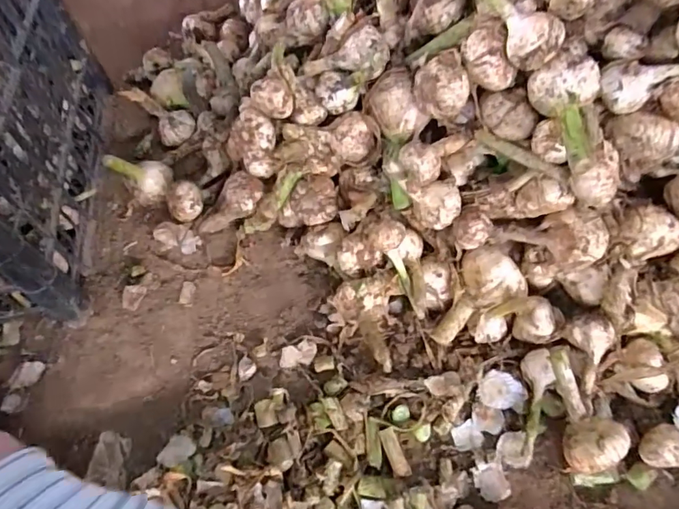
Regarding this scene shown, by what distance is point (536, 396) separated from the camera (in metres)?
0.455

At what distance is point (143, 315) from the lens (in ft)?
1.867

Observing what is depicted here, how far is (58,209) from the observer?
57.4 cm

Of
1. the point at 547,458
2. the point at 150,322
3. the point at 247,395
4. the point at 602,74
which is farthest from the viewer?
the point at 150,322

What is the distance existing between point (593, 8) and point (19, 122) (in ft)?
1.947

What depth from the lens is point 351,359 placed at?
20.29 inches

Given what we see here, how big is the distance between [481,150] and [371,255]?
15.4cm

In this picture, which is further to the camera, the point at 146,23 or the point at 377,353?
the point at 146,23

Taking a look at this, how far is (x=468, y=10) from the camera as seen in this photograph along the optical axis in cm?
44.7

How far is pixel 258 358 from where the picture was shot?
0.525 m

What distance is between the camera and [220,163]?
661 millimetres

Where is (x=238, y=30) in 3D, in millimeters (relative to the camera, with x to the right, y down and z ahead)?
(-172, -383, 800)

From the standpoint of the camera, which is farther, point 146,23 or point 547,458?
point 146,23

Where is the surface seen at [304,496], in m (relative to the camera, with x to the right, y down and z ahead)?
(-0.032, 0.224, 0.433)

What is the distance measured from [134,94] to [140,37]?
1.504 feet

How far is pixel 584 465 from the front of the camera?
1.345 feet

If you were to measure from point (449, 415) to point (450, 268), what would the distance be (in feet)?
0.488

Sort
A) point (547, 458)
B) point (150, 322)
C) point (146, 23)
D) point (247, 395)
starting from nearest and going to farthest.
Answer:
point (547, 458), point (247, 395), point (150, 322), point (146, 23)

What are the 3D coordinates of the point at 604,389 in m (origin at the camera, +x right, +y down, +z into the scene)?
(0.261, 0.133, 0.462)

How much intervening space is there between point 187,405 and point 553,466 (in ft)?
1.233

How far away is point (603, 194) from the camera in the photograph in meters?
0.398

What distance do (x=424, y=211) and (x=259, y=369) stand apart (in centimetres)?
25.0

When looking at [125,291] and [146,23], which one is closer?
[125,291]
